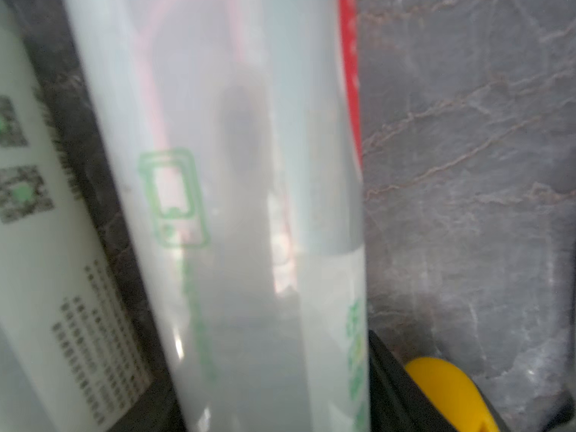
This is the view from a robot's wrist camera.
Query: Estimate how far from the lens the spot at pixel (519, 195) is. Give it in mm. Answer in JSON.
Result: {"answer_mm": 85}
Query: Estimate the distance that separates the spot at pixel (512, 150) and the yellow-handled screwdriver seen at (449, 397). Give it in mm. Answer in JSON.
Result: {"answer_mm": 74}
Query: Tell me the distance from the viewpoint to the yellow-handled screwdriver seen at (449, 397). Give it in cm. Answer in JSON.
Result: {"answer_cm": 8.2}
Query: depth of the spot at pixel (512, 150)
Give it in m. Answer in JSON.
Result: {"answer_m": 0.081}
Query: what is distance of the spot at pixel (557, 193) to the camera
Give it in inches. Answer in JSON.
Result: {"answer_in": 3.4}
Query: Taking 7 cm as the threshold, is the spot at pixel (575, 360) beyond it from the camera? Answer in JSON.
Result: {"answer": true}
